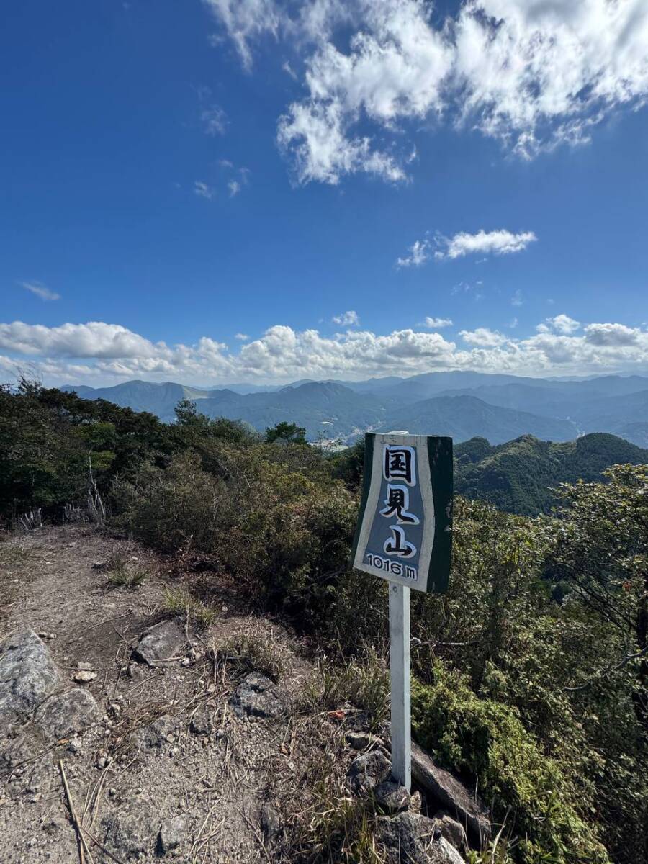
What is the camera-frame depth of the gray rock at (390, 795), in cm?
230.3
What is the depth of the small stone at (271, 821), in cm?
240.2
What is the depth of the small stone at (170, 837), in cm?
229.3
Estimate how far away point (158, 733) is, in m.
2.918
